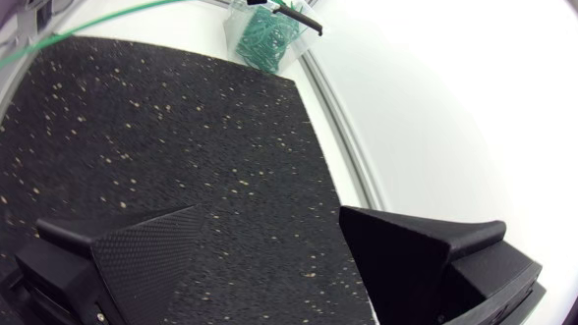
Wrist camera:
> how far the point at (x=297, y=0) from the point at (x=146, y=47)
Use cm. Tell me briefly.
The point at (x=146, y=47) lies at a distance from the point at (x=297, y=0) of about 42.1 cm.
> Depth to the point at (x=434, y=26), please. Use cm. Tell me briefly.
The range from the camera to the point at (x=434, y=26) is 35.8 cm.
> What is the depth value of the point at (x=297, y=0)? Use cm. Tell me briefly.
From the lens, the point at (x=297, y=0) is about 50.3 cm away.
